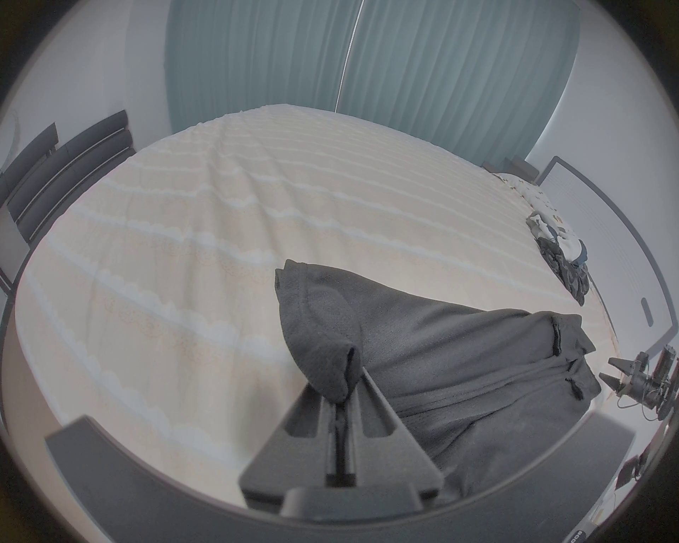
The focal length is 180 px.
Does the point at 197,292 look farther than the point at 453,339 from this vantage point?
No

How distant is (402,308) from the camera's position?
0.492ft

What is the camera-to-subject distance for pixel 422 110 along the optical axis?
1.001 metres

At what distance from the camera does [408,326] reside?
0.463 ft

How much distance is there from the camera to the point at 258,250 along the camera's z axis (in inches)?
6.39

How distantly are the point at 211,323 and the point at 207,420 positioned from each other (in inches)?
2.61

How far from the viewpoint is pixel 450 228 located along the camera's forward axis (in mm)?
280

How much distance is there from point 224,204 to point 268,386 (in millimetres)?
198

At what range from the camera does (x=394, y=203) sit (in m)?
0.280

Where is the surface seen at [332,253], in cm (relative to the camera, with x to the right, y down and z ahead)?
(-0.6, -1.8, 18.3)

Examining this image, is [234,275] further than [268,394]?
Yes

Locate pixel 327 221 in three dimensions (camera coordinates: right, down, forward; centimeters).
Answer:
(-1.3, -5.9, 21.3)

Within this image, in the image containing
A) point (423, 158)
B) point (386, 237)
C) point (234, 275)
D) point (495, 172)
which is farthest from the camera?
point (495, 172)

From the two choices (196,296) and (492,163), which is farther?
(492,163)

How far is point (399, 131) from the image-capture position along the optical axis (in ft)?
2.918

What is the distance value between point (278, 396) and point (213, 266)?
11.7 cm

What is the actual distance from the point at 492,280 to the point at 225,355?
0.332 metres

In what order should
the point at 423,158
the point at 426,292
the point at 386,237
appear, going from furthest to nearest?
the point at 423,158
the point at 386,237
the point at 426,292

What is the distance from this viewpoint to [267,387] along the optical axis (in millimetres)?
101

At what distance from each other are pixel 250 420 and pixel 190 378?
49 mm

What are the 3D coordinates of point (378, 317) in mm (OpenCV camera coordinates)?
(32, 37, 141)

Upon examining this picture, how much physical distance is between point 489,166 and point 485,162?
82 mm

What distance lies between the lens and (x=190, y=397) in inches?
3.27
